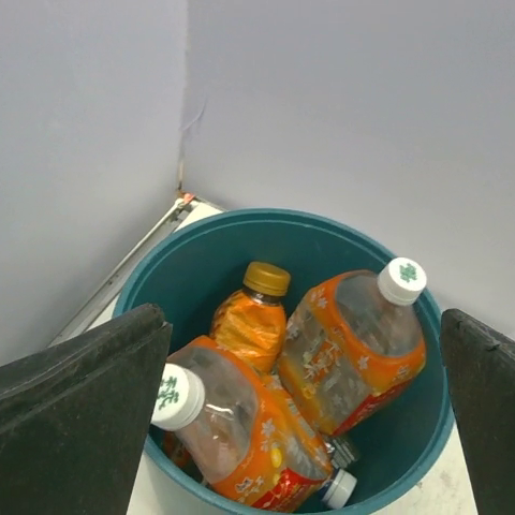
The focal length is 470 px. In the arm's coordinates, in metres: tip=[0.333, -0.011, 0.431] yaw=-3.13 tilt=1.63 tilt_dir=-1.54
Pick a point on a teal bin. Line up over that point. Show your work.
Teal bin: at (188, 274)
Spot straight below the gripper: (236, 471)
Error right in the image ~ -0.056 m
Error up in the image ~ 0.168 m
Image right, in the arm's axes = (cos(yaw), sin(yaw)) = (cos(-3.13), sin(-3.13)) = (-1.000, -0.012)
Image up, in the arm's axes = (-sin(yaw), cos(yaw)) = (0.012, -1.000)
Move = error right * image right + error up * image up = -0.056 * (-1.000, -0.012) + 0.168 * (0.012, -1.000) = (0.058, -0.167) m
Target = tip + move = (0.333, -0.011) + (0.058, -0.167) = (0.391, -0.178) m
Distance to move = sqrt(0.058**2 + (-0.167)**2) = 0.177 m
Lined up before the move (within 0.02 m)? 0.177 >= 0.02, so no
